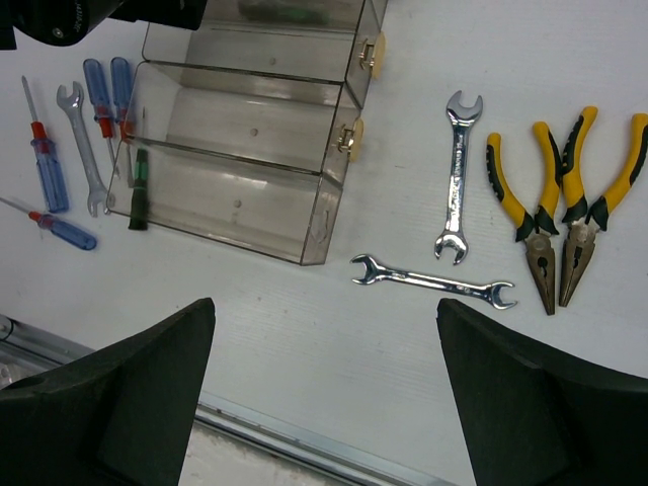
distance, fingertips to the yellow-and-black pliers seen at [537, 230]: 10.1 inches
